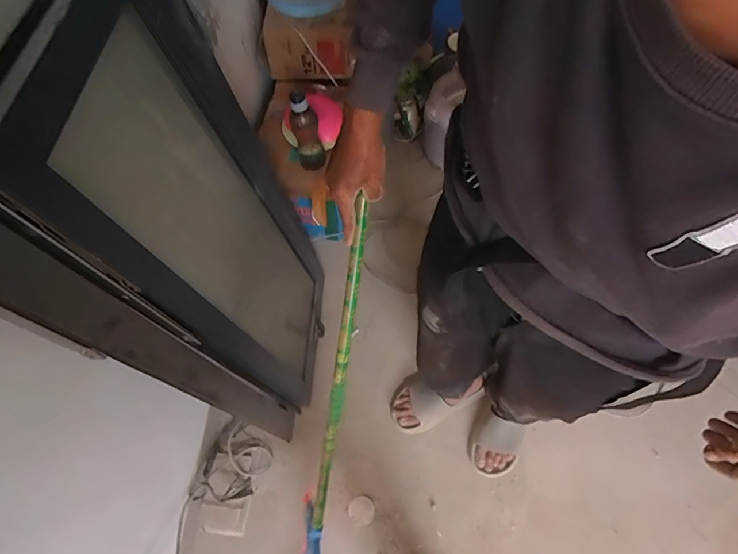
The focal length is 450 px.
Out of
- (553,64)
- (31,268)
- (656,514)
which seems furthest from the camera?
(656,514)

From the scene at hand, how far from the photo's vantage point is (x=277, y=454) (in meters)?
1.12

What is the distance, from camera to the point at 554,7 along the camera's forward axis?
195mm

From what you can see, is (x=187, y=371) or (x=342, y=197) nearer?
(x=342, y=197)

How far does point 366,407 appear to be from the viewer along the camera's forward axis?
1188 millimetres

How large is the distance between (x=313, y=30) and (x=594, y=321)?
1.22 metres

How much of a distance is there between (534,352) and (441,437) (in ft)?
2.57

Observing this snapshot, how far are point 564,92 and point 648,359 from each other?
273 mm

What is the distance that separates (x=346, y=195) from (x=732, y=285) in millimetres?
407

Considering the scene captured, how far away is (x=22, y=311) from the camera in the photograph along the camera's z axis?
441mm

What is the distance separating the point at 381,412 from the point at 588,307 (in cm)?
89.5

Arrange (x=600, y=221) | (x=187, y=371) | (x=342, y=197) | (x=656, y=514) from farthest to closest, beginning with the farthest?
1. (x=656, y=514)
2. (x=187, y=371)
3. (x=342, y=197)
4. (x=600, y=221)

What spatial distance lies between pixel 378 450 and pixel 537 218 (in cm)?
97.2

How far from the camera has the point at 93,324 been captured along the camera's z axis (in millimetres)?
519

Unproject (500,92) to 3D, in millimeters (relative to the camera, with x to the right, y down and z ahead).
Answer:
(73, -103, 250)

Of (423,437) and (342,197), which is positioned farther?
(423,437)

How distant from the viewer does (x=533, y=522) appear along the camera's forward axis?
1.03m

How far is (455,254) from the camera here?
1.494 ft

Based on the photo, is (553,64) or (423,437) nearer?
(553,64)

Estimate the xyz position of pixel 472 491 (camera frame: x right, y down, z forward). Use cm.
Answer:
(25.6, 52.7, 111.1)

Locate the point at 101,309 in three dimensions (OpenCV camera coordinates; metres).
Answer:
(-0.315, 0.038, 0.531)

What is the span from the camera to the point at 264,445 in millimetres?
1125

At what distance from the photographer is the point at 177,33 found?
0.68 meters
